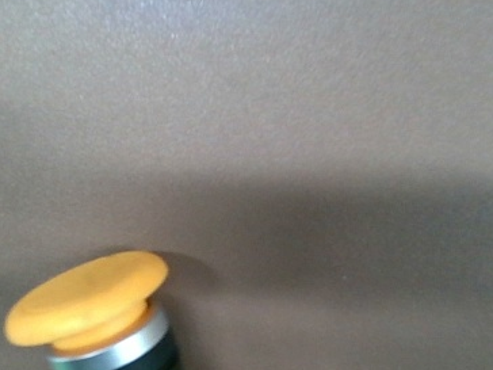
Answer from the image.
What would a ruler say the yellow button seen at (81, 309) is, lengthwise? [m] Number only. 0.038
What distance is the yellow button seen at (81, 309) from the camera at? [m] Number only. 0.115
